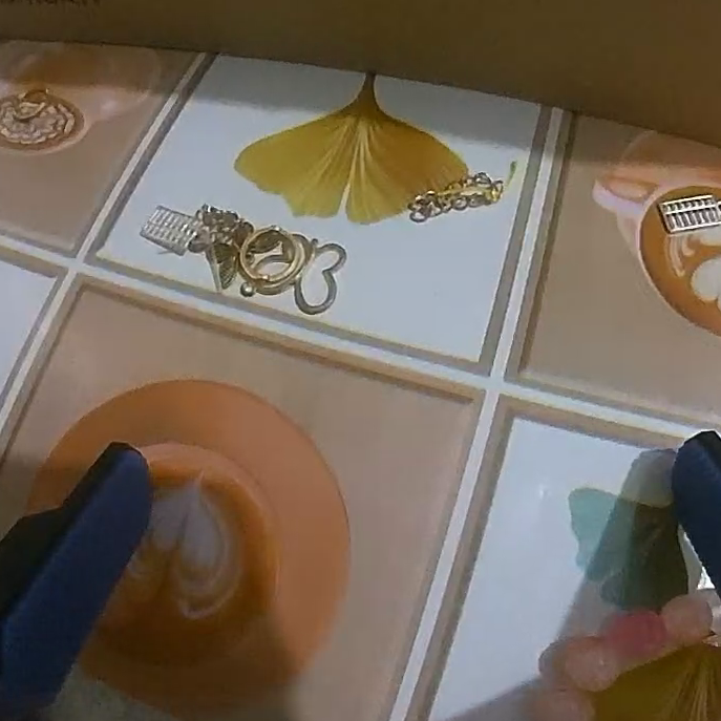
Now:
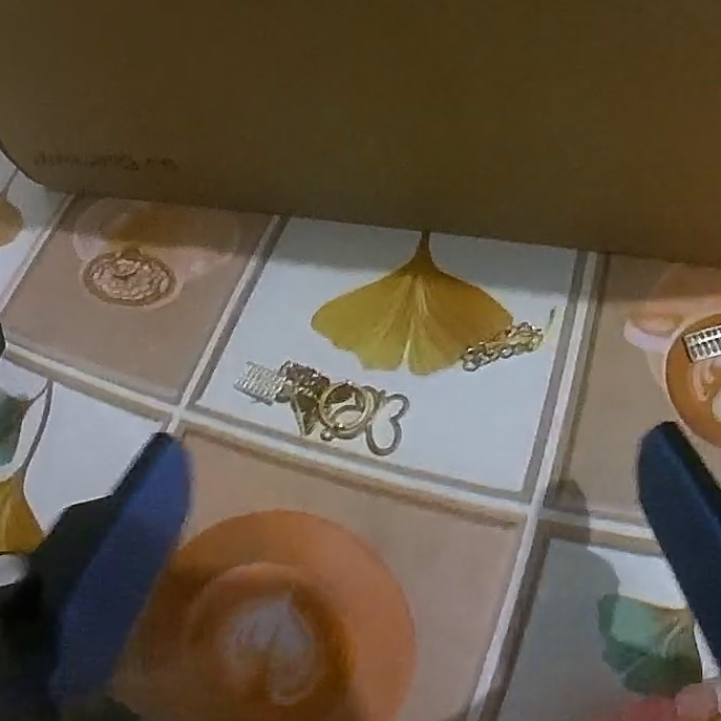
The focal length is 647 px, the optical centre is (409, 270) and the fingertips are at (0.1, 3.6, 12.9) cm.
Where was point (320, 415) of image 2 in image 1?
[240, 266]
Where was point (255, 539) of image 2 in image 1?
[158, 415]
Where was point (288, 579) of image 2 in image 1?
[197, 463]
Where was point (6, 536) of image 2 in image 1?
out of view
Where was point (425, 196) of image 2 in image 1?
[375, 37]
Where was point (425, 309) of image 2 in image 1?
[368, 152]
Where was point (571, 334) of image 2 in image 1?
[534, 189]
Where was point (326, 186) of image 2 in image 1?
[265, 23]
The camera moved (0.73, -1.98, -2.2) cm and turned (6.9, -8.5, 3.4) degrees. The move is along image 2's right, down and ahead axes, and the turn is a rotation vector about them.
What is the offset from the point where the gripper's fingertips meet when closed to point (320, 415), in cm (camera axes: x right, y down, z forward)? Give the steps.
Match in image 1: (240, 266)
Lens distortion: small
Corrected for the turn = (240, 266) rotated by (-6.9, 8.5, -3.4) degrees = (341, 350)
Shift in y = 350 - 415 = -65 px
Pixels from centre = 350 - 270 = 80 px
Depth = (focal length · move down - pixels from centre · move ahead) / shift = (647 · (-1.98) - 80 · (-2.2)) / (-65) = (-1281.06 - (-176)) / (-65) = -1105.06 / (-65) = 17.0 cm
Right of the camera = (x - centre x) · depth / focal length = (320 - 409) · 17.0 / 647 = -2.3 cm
Down from the camera = (y - centre y) · depth / focal length = (415 - 270) · 17.0 / 647 = 3.8 cm
From the fingertips = (right, down, depth) - fingertips = (-2.3, 3.8, 17.0) - (0.1, 3.6, 12.9) = (-2.4, 0.2, 4.1) cm
Between the fingers? no
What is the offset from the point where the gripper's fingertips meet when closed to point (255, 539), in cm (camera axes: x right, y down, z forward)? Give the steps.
Match in image 1: (158, 415)
Lens distortion: too large to triangulate
Depth by eye ≈ 14.4 cm
Right of the camera ≈ -3.7 cm
Down from the camera ≈ 6.5 cm
From the fingertips = (right, down, depth) - fingertips = (-3.7, 6.5, 14.4) - (0.1, 3.6, 12.9) = (-3.8, 2.9, 1.5) cm
Between the fingers? no
